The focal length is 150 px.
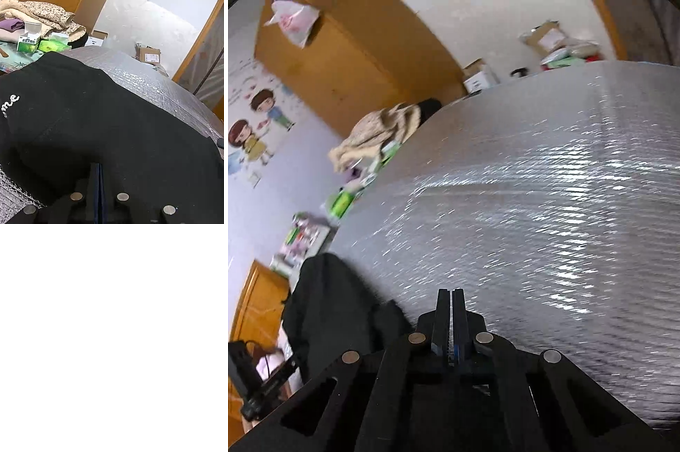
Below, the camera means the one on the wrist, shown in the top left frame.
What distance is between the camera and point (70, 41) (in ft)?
2.267

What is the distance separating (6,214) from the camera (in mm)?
61

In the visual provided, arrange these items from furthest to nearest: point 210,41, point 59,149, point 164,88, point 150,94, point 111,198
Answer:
point 210,41 → point 164,88 → point 150,94 → point 59,149 → point 111,198

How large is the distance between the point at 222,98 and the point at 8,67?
2171 mm

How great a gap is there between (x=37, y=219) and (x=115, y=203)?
0.044 m

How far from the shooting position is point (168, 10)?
1112mm

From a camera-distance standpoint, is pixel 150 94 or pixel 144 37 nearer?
pixel 150 94

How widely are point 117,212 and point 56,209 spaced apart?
0.032 m

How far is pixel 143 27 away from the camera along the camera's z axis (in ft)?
4.139

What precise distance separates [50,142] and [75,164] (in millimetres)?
30

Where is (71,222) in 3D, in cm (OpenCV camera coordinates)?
(-1.9, 5.5, 5.7)

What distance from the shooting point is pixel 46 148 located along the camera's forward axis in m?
0.115

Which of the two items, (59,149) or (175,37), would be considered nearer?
(59,149)

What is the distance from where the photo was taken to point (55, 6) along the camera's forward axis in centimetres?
59.0

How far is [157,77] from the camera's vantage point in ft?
1.702

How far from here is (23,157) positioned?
100 mm

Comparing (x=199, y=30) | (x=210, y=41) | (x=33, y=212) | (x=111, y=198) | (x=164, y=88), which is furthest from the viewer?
(x=210, y=41)

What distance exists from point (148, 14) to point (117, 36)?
0.393m

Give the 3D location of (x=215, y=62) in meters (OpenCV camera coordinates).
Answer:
(1.283, -0.640, 1.444)

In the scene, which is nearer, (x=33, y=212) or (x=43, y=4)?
(x=33, y=212)

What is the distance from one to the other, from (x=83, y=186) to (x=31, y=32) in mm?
700

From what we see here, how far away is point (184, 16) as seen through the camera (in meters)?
1.097

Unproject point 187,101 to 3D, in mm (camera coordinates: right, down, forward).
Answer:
(269, -43, 480)
